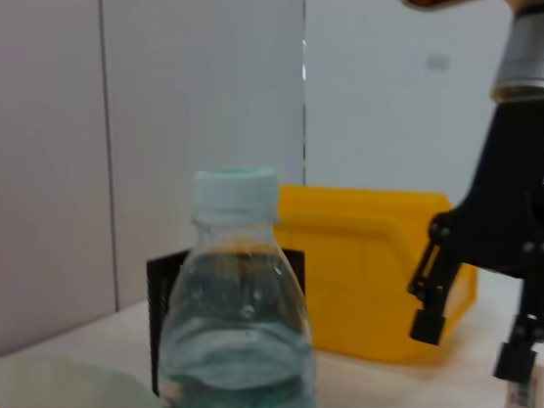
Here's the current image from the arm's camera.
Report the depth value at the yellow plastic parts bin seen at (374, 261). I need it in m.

0.443 m.

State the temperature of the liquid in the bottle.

Can't tell from the photo.

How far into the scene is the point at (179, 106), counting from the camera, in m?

0.659 m.

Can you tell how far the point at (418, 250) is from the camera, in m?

0.553 m.

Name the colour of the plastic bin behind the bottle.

Yellow-orange.

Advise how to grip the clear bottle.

Gently around its sides, keeping it upright.

